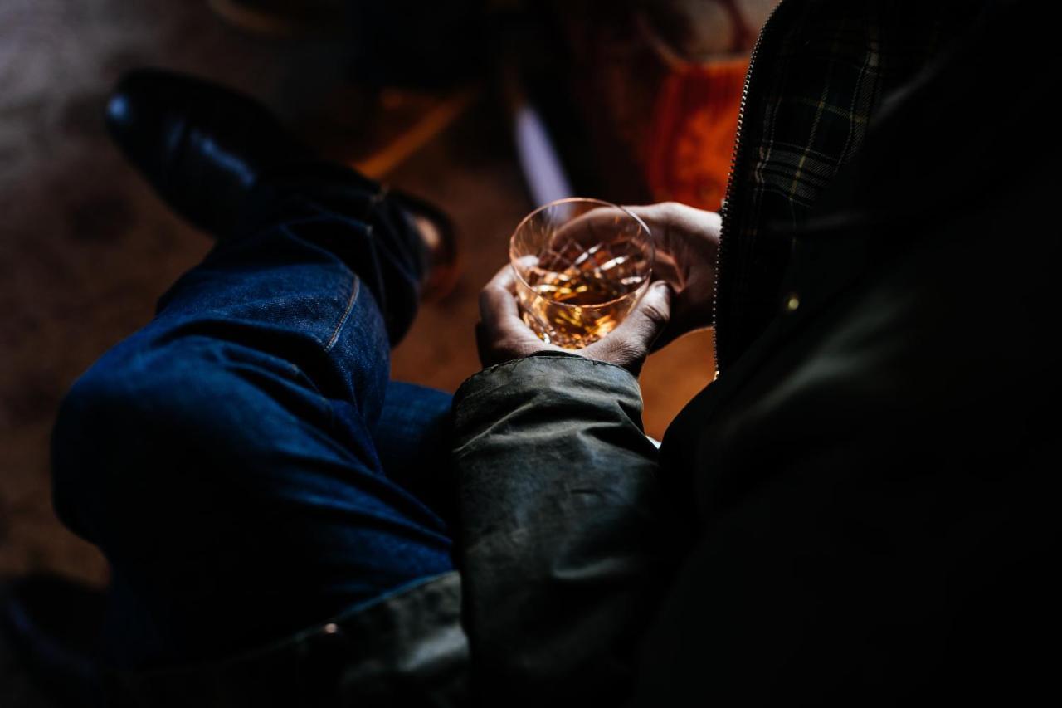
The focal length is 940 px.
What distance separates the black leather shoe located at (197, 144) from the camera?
Approximately 80.1 centimeters
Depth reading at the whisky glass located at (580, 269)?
Approximately 61.9 centimeters
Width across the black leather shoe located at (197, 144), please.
Approximately 11.1 centimeters
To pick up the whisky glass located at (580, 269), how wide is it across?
Approximately 9.1 centimeters
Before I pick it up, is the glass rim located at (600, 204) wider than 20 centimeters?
No
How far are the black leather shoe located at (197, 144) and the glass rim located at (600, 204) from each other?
Approximately 39.3 centimeters
